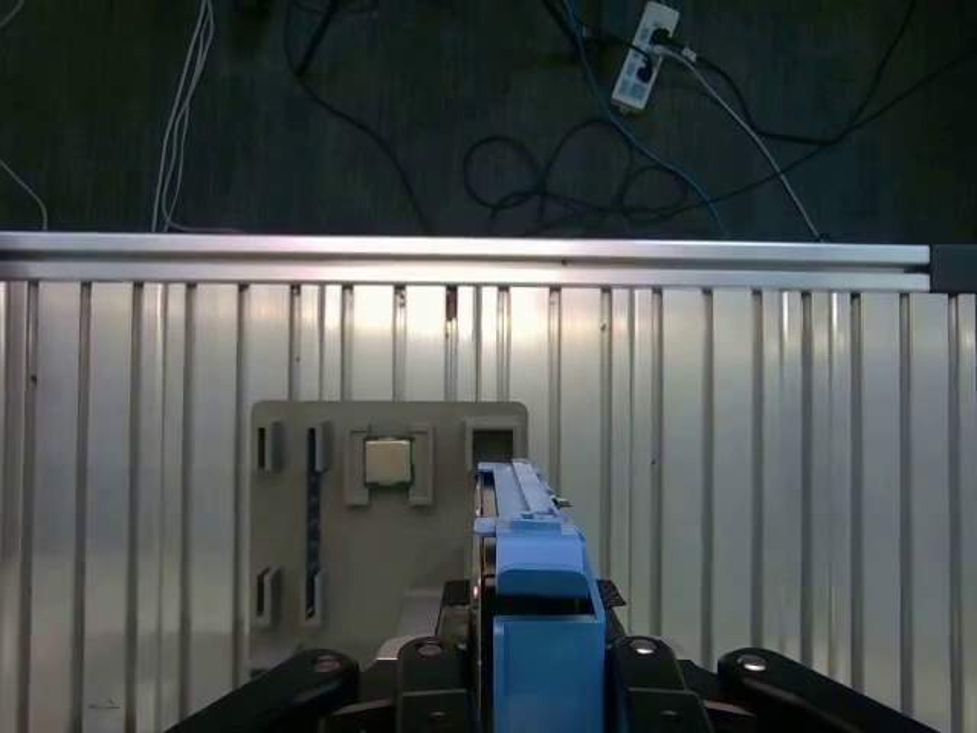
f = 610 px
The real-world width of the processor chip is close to 3 centimeters.
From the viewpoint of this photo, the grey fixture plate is 45 centimeters away.
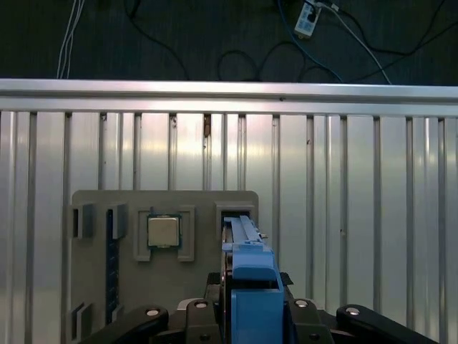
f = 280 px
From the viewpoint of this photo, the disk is 12 centimeters away.
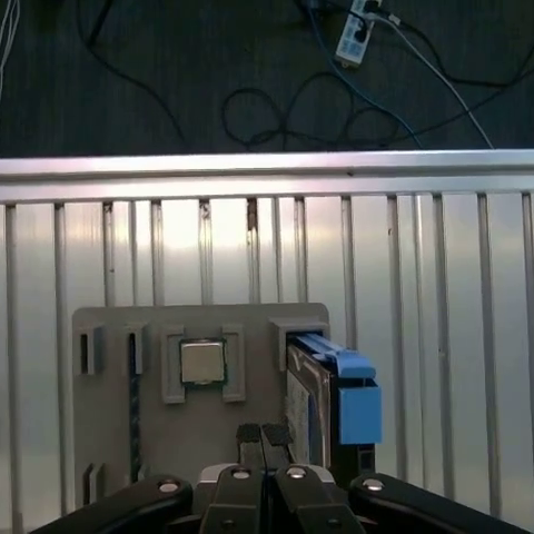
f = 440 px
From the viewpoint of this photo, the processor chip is 34 centimeters away.
